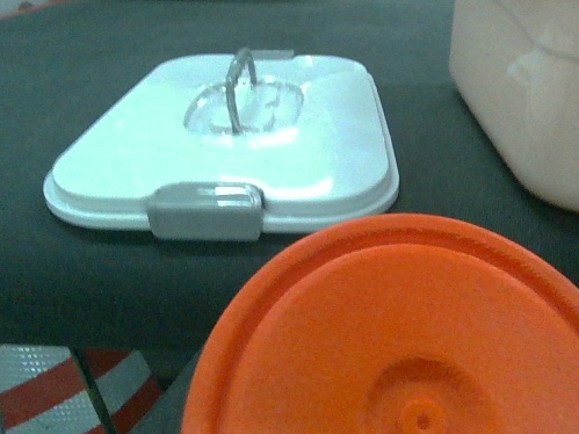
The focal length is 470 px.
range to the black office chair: No black office chair visible
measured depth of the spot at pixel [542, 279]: 6.9 centimeters
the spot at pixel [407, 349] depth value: 7.3 centimeters
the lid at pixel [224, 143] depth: 36.6 centimeters
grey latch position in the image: [207, 210]
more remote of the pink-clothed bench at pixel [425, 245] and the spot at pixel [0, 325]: Can't see any pink-clothed bench
